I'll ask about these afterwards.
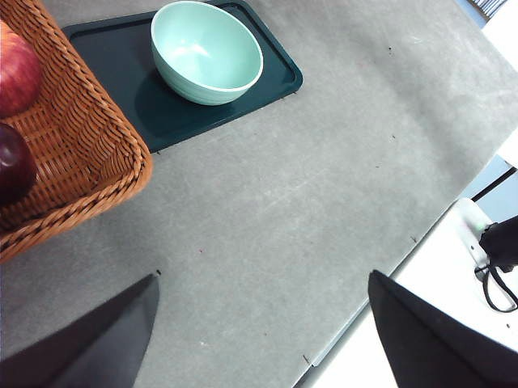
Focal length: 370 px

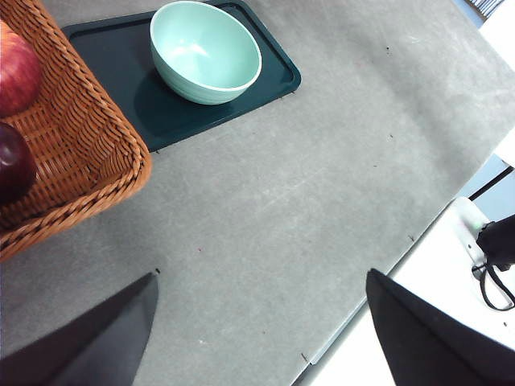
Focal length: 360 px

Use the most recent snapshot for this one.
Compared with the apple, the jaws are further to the right in the image.
